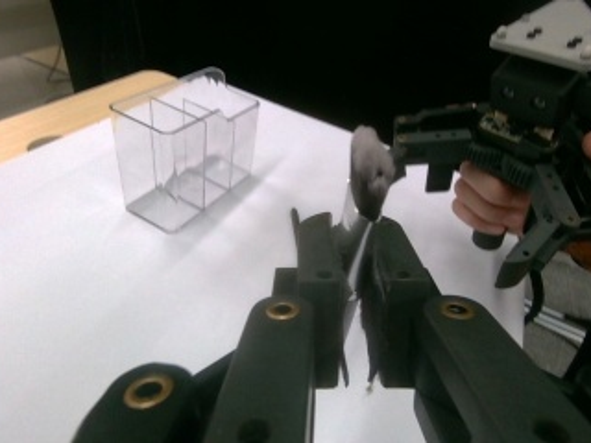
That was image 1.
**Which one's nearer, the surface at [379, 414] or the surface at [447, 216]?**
surface at [379, 414]

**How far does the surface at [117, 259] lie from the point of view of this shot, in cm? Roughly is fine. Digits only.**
32

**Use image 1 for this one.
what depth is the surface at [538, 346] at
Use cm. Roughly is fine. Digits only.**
119

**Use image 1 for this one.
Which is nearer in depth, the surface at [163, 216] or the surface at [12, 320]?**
surface at [12, 320]

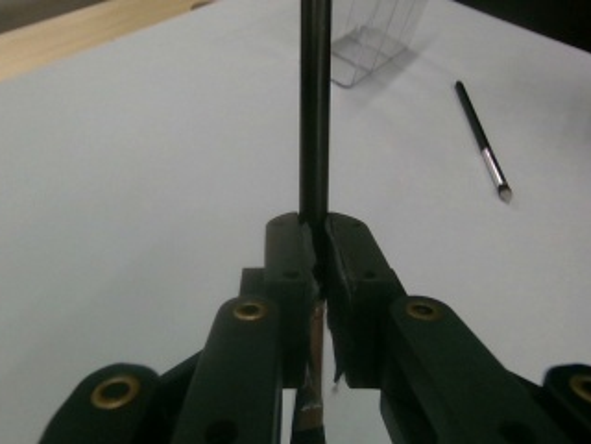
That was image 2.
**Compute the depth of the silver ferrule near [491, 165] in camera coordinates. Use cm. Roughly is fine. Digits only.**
32

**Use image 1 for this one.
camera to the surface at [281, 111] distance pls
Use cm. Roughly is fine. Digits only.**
57

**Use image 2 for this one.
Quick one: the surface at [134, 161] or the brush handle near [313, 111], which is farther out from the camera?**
surface at [134, 161]

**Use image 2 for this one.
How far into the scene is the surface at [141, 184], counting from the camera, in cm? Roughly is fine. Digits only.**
25

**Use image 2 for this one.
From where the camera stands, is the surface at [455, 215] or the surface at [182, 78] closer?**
surface at [455, 215]

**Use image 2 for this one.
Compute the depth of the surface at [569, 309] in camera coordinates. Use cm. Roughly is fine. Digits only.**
25

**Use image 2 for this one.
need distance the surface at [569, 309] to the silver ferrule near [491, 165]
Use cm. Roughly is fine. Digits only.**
12

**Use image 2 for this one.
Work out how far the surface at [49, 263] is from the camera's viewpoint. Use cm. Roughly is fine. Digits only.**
21

